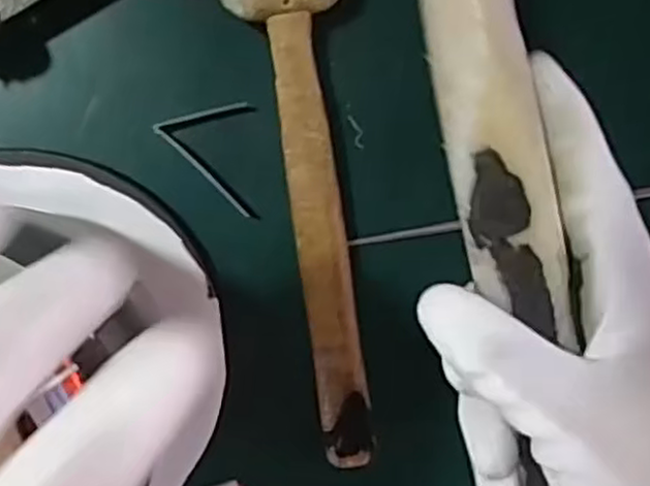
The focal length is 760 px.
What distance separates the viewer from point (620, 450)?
0.211m

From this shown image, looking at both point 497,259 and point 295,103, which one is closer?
point 497,259

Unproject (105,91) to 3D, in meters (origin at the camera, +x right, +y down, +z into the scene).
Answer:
(-0.110, -0.076, 0.373)

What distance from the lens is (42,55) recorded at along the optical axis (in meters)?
0.366

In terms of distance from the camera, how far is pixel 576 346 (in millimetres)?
236

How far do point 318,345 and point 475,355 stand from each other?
15.7 centimetres

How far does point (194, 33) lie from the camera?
375mm

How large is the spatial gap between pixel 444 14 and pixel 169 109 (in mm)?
188

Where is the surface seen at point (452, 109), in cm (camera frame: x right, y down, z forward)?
(3.9, -4.1, 23.3)

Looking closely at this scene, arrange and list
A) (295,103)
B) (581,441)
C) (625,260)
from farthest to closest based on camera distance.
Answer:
(295,103) > (625,260) > (581,441)

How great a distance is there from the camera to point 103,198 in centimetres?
36.0

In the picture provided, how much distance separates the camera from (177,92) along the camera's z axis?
37.9 cm

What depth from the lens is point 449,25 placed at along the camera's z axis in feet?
0.756

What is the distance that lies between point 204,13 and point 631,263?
24.0cm

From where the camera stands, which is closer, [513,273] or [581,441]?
[581,441]

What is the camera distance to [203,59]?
378 mm

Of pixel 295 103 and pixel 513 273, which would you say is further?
pixel 295 103

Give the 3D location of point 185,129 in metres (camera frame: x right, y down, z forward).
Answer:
(-0.070, -0.057, 0.378)

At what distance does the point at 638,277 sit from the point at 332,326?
0.557 feet

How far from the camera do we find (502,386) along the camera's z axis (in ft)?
0.729

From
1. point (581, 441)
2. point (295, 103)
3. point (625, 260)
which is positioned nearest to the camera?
point (581, 441)

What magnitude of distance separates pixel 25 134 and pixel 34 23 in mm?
55

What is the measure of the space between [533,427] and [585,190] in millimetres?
75
